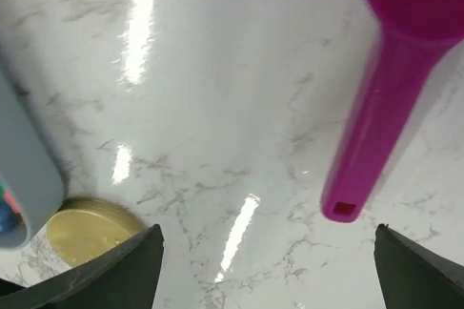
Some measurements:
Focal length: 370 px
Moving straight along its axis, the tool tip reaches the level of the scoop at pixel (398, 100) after 57 mm.
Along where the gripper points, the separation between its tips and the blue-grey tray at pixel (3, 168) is 63 mm.
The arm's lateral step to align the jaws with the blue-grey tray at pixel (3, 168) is 150 mm to the left.
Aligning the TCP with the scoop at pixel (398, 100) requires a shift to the right.
